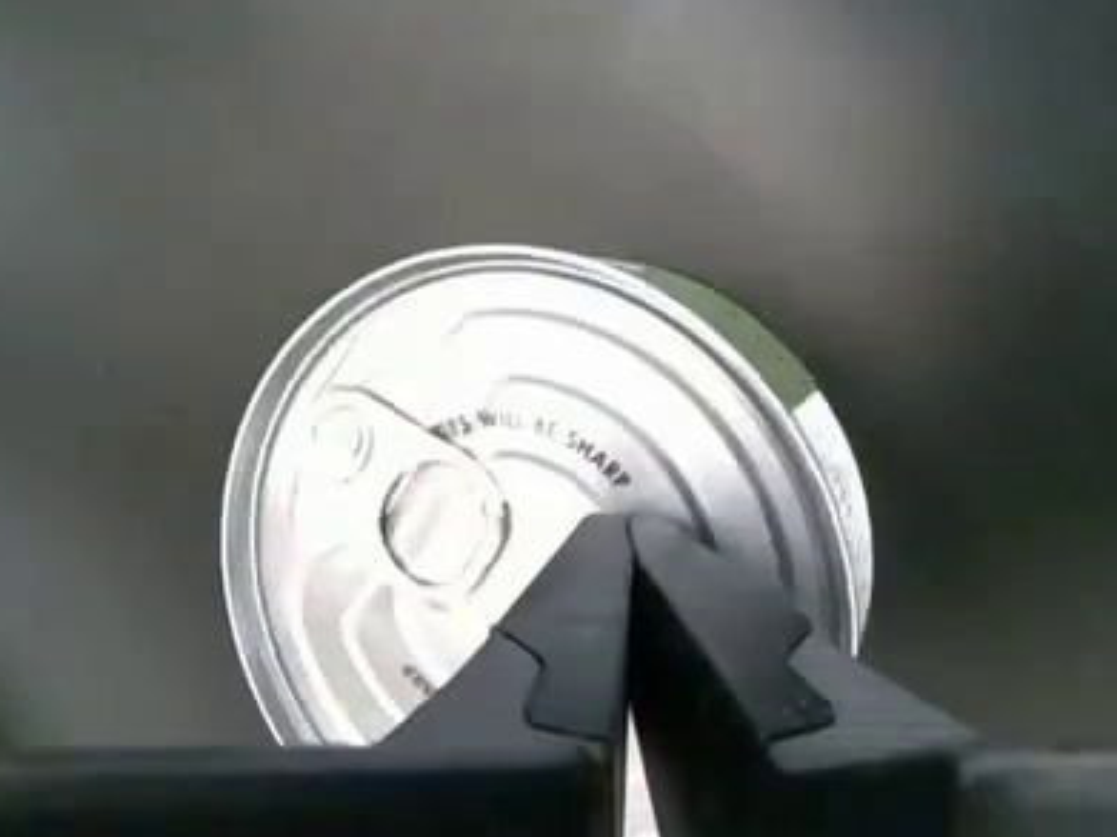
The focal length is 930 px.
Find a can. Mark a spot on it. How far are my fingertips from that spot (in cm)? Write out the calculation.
Where the fingertips would meet: at (638, 549), depth ≈ 10.9 cm
Can: at (521, 389), depth ≈ 11.4 cm
Forward = object depth - fingertip depth = 11.4 - 10.9 = 0.5 cm
Right of the fingertips ≈ -1.4 cm
Down from the fingertips ≈ -1.9 cm
Total distance = sqrt(forward^2 + right^2 + down^2) = sqrt(0.5^2 + (-1.4)^2 + (-1.9)^2) = 2.4 cm
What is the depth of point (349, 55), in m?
0.15
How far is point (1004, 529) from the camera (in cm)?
12.2
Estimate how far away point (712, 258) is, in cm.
13.4
